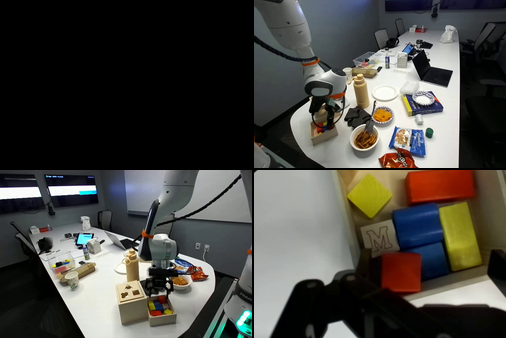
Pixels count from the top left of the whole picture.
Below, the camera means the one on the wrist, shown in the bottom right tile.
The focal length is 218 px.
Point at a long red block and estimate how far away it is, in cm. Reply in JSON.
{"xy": [439, 184], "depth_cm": 20.1}
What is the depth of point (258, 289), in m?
0.220
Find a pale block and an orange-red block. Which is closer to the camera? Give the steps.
Pale block: pixel (379, 238), depth ≈ 19.7 cm
Orange-red block: pixel (401, 271), depth ≈ 16.6 cm
Compare the depths: 16.6 < 19.7
Answer: orange-red block
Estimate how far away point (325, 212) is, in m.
0.227
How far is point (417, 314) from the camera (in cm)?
8.1
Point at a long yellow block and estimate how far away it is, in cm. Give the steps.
Location: (460, 236)
Opposite edges: (451, 204), (467, 268)
Apparent size = sqrt((467 - 451)^2 + (268 - 204)^2) = 66 px
Physical size ≈ 5.9 cm
Depth = focal length * physical size / apparent size = 218 * 5.9 / 66 = 19.5 cm
